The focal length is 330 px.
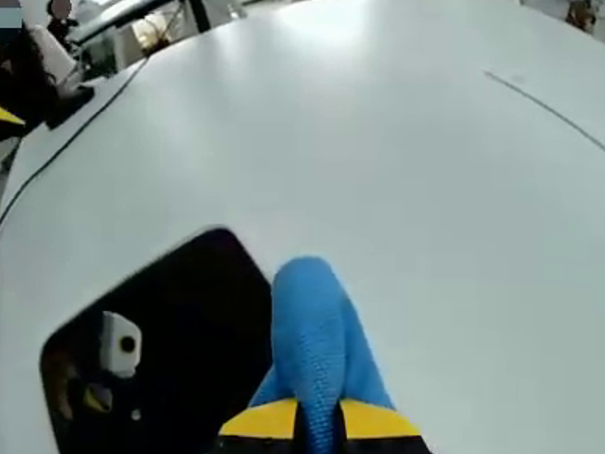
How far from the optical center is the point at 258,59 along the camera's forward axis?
0.37m

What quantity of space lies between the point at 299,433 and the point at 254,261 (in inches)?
4.04

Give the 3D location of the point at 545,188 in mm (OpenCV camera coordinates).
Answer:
(171, -31, 187)

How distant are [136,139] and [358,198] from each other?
0.776 feet

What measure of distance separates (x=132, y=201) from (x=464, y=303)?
0.24 m

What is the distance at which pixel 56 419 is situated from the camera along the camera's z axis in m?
0.12

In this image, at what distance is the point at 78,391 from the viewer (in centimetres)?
13.6

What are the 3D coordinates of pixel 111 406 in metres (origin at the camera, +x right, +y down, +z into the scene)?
(-0.099, 0.090, 0.130)

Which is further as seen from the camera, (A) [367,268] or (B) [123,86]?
(B) [123,86]

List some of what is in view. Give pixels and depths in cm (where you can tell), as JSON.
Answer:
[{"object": "mirror", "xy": [167, 358]}, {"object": "blue cloth", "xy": [316, 341], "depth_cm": 11.2}, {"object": "round white table", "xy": [518, 232], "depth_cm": 16.8}]

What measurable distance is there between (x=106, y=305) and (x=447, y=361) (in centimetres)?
19.0

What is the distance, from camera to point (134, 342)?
0.501ft

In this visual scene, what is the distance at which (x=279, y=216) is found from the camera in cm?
19.8

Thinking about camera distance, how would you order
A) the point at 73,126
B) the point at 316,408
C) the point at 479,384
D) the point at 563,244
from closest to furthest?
the point at 316,408, the point at 479,384, the point at 563,244, the point at 73,126

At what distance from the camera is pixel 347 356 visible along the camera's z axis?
0.11 m

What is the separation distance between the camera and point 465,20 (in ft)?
1.46

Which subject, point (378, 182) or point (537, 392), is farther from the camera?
point (378, 182)

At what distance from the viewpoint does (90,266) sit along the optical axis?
7.77 inches
